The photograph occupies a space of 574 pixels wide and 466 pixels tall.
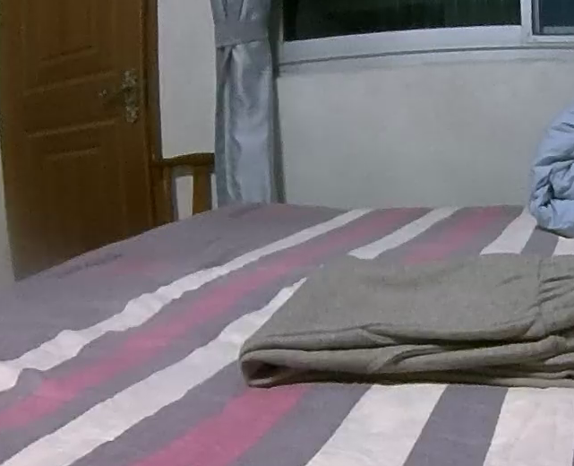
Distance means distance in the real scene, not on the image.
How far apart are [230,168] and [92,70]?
70.8cm

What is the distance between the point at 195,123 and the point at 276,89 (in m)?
0.30

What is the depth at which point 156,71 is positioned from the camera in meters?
2.25

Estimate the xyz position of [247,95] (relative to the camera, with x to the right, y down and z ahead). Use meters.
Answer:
(-0.132, -0.424, 2.050)

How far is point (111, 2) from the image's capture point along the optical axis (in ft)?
7.41

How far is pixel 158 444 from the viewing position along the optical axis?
0.43 m

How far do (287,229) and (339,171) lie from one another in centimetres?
78.5

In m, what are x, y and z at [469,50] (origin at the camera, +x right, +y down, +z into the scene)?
(0.527, -0.560, 1.917)

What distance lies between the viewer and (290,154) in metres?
2.14

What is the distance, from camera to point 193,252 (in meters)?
1.19

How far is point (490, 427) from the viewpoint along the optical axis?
416 millimetres

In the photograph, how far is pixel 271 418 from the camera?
466 millimetres

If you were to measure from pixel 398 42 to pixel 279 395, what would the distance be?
1.69 metres

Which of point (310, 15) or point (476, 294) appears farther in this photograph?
point (310, 15)

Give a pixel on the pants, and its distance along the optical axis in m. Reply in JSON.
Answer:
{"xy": [434, 330], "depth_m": 0.500}

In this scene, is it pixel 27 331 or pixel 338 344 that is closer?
pixel 338 344

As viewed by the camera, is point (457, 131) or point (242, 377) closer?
point (242, 377)

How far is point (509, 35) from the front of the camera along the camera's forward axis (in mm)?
1870
